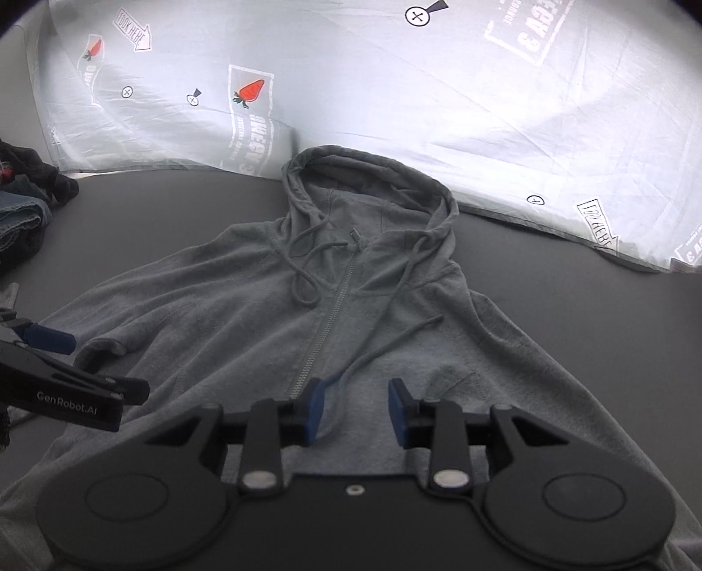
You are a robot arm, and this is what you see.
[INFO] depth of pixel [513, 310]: 33.4 centimetres.
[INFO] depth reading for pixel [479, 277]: 36.8 centimetres.
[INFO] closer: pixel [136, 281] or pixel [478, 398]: Pixel [478, 398].
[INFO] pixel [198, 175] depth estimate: 52.3 centimetres.
